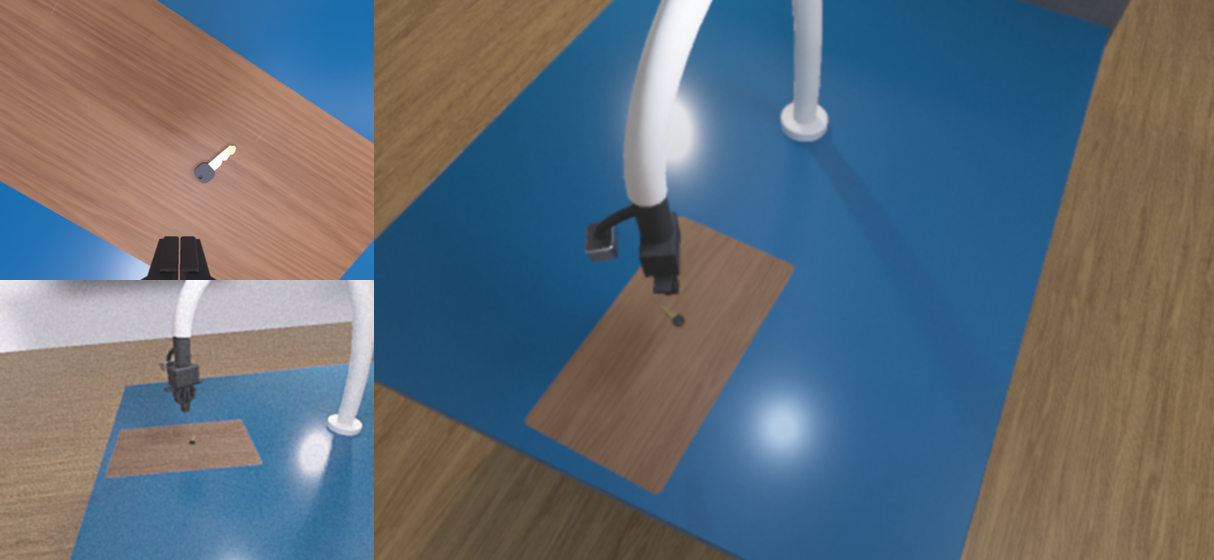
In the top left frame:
1. Operator check: the key left or right of TCP?
a: left b: right
b: right
2. From the tips of the fingers, how far forward along the approach axis is the key?
a: 81 millimeters b: 117 millimeters c: 169 millimeters d: 243 millimeters
b: 117 millimeters
